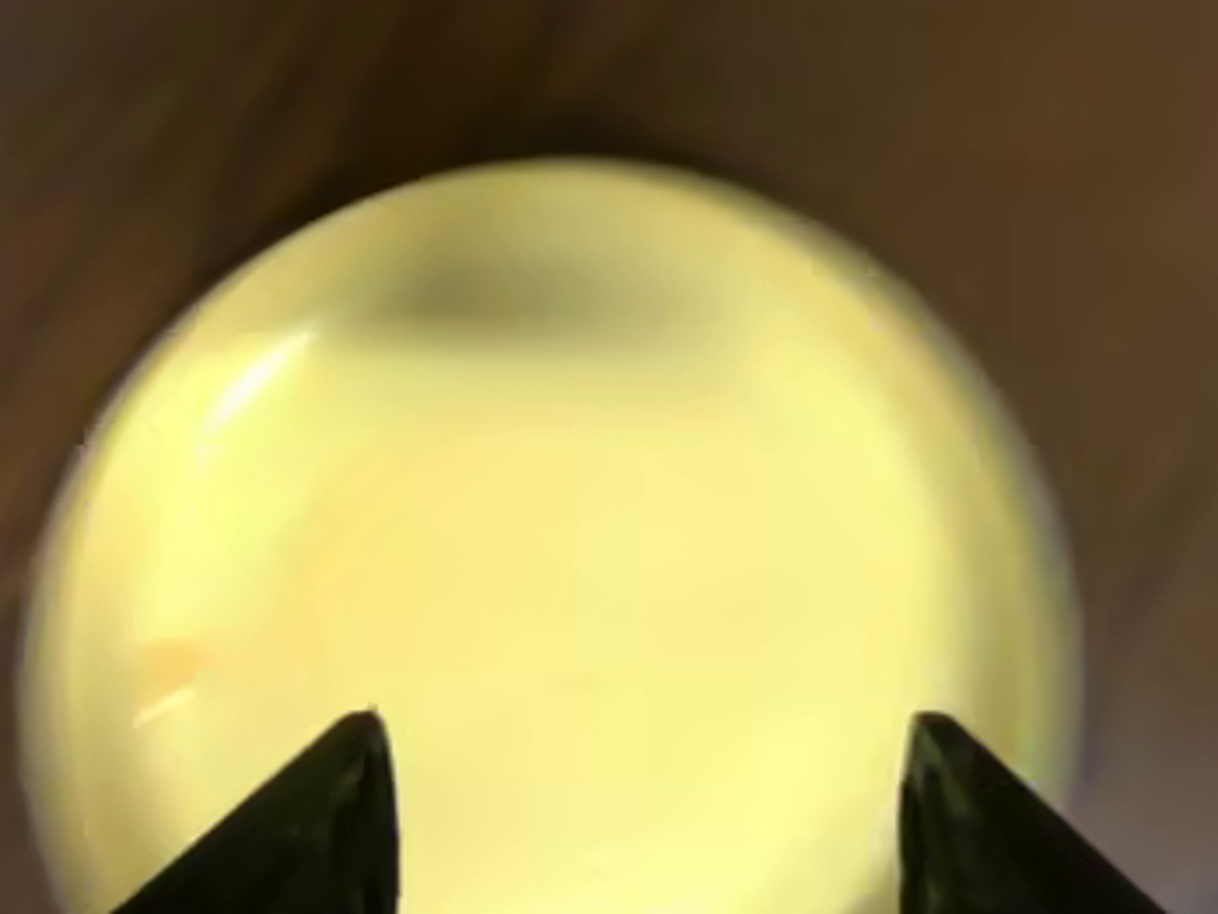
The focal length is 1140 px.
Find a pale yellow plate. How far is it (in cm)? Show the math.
Position in the image: (554, 474)
Opposite edges: (36, 597), (1065, 597)
Span in pixels = 1065 - 36 = 1029 px
Real span ≈ 20.6 cm
Depth = focal length * real span / span in pixels = 1140 * 20.6 / 1029 = 22.8 cm
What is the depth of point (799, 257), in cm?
22.3
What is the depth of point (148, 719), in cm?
22.3
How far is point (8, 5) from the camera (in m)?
0.261
